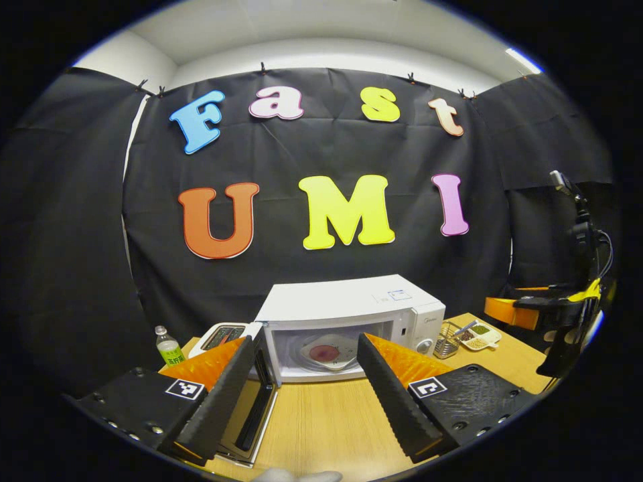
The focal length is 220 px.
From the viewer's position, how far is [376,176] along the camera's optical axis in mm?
762

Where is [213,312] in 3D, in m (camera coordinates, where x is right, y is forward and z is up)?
(-0.377, 0.643, -0.287)

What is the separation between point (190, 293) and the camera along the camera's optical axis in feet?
2.068

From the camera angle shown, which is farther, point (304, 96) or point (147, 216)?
point (304, 96)

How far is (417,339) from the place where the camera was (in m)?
0.376

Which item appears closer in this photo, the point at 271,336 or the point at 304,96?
the point at 271,336

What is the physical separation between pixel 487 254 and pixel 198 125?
1430 mm

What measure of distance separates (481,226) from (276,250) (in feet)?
2.995

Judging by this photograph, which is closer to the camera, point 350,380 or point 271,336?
point 271,336

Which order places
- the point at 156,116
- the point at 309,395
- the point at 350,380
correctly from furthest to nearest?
the point at 156,116
the point at 350,380
the point at 309,395

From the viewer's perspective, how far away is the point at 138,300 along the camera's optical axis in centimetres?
56.5

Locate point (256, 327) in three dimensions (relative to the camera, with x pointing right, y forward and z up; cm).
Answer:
(-11.8, 35.4, -18.1)

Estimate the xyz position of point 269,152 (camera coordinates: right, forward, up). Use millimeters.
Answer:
(-186, 707, 371)

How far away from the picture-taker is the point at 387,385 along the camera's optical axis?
81mm

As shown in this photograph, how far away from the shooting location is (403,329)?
39.8 cm

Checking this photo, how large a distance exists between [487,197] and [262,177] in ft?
3.383

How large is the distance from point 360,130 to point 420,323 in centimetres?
79.8

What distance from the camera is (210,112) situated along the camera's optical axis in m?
0.644

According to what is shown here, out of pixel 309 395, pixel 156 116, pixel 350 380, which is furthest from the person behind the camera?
pixel 156 116

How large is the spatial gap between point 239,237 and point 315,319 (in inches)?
17.32

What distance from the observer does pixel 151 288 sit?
60.2 cm

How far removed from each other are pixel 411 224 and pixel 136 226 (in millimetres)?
1053

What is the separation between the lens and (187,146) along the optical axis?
63.6 centimetres
